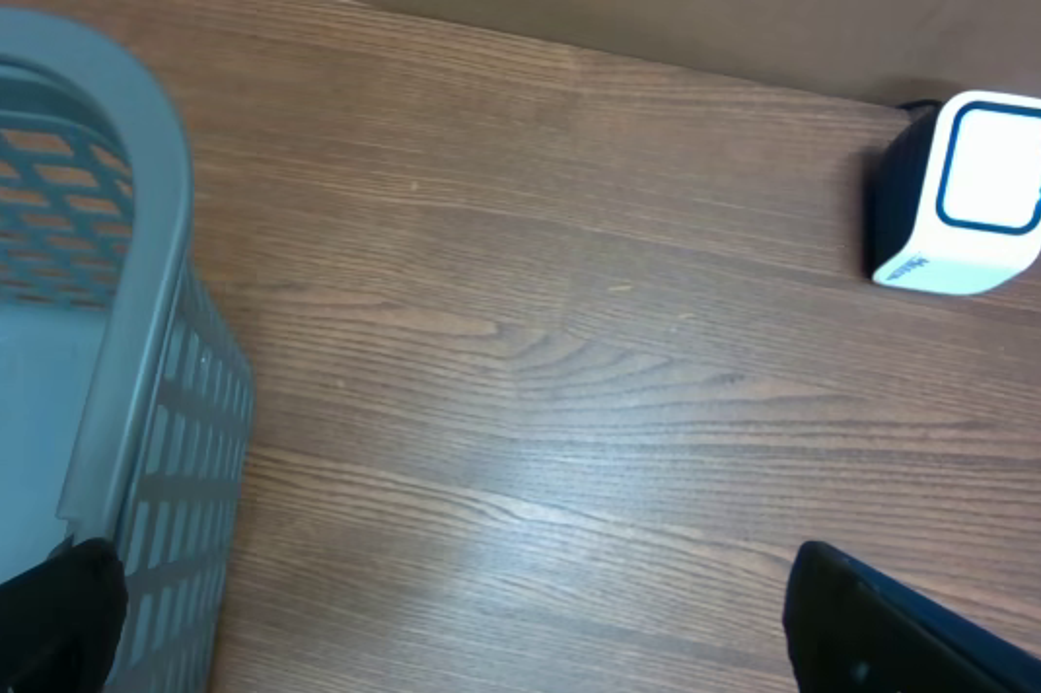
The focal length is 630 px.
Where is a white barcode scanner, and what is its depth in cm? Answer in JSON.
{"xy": [964, 185], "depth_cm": 43.0}
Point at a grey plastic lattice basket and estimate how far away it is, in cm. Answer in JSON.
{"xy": [39, 398], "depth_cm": 44.3}
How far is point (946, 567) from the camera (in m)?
0.44
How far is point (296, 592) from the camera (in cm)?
42.8
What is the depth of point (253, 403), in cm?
45.5
